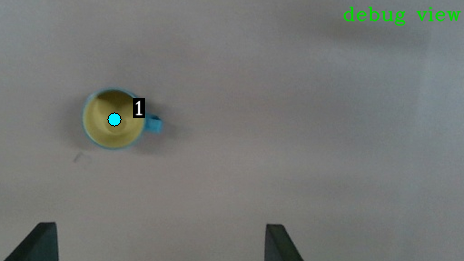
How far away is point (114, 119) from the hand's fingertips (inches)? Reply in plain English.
15.8 inches in a straight line.
